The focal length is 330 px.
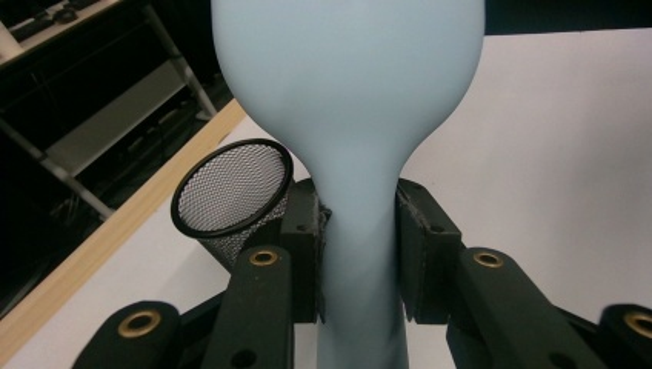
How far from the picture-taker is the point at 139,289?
31.5 centimetres

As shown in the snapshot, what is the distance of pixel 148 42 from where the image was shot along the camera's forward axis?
163.1 centimetres

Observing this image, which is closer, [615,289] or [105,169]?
[615,289]

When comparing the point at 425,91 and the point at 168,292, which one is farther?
the point at 168,292

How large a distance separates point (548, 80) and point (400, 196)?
35.8 centimetres

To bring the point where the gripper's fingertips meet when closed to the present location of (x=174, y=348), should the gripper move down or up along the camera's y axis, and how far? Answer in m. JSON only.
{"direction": "down", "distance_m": 0.021}

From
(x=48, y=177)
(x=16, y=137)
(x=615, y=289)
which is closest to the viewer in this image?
(x=615, y=289)

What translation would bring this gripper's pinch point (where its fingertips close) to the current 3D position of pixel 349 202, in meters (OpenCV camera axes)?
(-0.003, -0.003, -0.021)

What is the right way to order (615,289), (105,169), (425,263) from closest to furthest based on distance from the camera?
(425,263)
(615,289)
(105,169)

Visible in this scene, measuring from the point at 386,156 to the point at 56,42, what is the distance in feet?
5.570

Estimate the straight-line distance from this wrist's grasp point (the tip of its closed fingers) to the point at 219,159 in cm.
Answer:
17.4

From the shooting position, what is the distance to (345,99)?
3.42 inches

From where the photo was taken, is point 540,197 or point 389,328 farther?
point 540,197

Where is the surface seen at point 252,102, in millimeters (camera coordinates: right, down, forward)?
(-21, -23, 95)

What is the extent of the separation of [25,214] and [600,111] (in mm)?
1567

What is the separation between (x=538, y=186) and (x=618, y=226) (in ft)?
0.190

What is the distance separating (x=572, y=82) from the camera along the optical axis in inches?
13.57

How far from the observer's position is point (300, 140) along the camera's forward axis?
0.313 ft

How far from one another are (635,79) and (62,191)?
182.7 cm

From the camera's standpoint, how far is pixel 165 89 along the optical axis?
5.800 feet

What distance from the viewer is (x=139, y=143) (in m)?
2.039

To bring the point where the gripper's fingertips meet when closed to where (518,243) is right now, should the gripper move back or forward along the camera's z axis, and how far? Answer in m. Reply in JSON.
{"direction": "forward", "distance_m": 0.133}

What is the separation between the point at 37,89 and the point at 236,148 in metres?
1.584

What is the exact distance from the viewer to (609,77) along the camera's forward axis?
334 millimetres

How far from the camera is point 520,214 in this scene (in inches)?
10.32

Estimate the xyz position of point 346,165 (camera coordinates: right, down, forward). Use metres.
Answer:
(0.006, -0.005, 0.093)

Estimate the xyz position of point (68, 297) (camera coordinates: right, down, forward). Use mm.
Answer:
(-280, 123, 359)
